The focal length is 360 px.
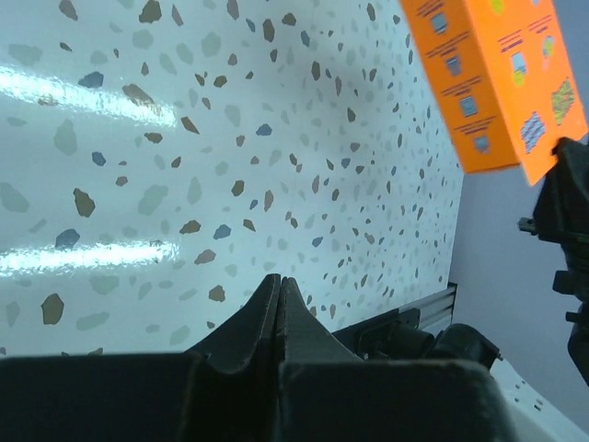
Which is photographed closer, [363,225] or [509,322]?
[363,225]

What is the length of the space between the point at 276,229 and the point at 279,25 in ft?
0.636

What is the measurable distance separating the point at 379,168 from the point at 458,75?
27.3 cm

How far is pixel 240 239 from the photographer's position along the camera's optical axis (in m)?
0.335

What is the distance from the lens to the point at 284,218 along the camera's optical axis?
14.71 inches

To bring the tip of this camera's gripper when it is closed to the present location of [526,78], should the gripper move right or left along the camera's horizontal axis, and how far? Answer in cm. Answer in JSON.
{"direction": "right", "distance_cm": 15.6}

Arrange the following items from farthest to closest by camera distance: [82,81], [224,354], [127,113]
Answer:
[127,113] → [82,81] → [224,354]

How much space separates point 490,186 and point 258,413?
2.622ft

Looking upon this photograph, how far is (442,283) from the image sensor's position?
0.747 meters

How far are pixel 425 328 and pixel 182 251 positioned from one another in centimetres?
56.1

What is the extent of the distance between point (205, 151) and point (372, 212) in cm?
27.5

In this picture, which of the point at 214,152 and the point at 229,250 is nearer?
the point at 214,152

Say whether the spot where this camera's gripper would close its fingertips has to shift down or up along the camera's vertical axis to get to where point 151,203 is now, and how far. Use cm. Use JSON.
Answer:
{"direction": "up", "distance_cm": 3.9}

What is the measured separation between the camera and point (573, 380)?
659 millimetres

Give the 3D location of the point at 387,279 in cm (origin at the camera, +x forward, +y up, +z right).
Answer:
(56.3, -8.7, 13.7)

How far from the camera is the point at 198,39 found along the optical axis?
0.275 meters

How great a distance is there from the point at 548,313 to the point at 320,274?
52.7 centimetres

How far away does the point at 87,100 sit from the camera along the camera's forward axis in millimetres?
226

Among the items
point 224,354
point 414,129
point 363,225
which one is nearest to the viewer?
point 224,354

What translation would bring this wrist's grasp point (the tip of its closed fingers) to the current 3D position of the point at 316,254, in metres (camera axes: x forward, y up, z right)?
(0.273, -0.011, 0.027)

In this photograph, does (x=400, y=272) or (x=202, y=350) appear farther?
(x=400, y=272)

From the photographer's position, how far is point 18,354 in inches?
8.64

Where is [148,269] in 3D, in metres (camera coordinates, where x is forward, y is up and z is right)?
(0.273, -0.035, -0.116)

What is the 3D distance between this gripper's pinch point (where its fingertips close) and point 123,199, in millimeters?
162

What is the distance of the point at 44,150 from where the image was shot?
214 mm

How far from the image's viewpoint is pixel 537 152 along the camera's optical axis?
0.234m

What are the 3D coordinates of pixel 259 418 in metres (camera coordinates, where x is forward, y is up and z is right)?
(0.061, -0.033, -0.007)
